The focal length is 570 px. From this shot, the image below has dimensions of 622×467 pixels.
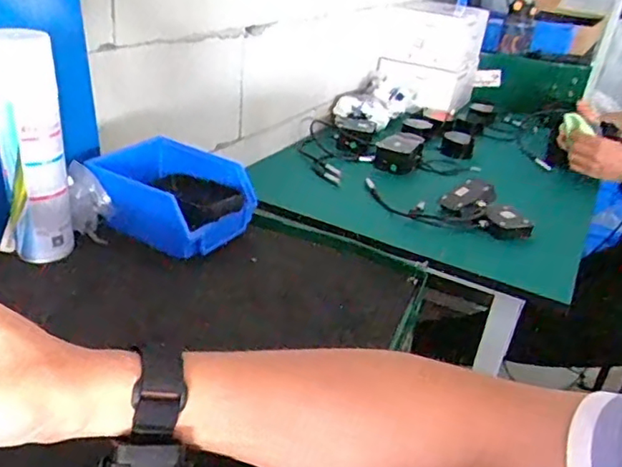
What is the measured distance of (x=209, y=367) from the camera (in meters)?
0.31

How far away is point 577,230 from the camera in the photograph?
114.3cm

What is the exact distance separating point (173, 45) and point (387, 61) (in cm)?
74.4

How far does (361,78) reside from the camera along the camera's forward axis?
4.720 feet

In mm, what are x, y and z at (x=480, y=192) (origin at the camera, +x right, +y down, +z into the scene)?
(276, -67, 948)

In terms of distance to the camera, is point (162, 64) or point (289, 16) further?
point (289, 16)

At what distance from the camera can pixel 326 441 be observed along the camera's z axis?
1.035 ft

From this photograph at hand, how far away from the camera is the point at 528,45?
5.045 feet

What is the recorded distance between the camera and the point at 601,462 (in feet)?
1.00

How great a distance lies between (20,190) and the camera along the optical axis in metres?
0.48

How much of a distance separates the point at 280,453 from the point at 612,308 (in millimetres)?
1107

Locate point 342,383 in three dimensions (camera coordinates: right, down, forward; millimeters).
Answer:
(18, 87, 332)

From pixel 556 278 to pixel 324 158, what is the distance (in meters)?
0.53

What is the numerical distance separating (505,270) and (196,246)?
84.2 centimetres

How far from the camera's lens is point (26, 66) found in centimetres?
44.8

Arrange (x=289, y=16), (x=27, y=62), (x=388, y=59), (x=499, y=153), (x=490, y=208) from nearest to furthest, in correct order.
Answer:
(x=27, y=62)
(x=490, y=208)
(x=289, y=16)
(x=499, y=153)
(x=388, y=59)

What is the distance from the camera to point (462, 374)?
0.36 metres

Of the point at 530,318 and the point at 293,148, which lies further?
the point at 530,318

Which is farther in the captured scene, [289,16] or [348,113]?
[348,113]

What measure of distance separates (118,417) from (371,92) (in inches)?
46.29

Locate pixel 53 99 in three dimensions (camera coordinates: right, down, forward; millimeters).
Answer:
(-215, -112, 468)

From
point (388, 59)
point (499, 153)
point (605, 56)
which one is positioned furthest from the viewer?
point (605, 56)

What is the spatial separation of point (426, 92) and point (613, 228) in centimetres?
54.3
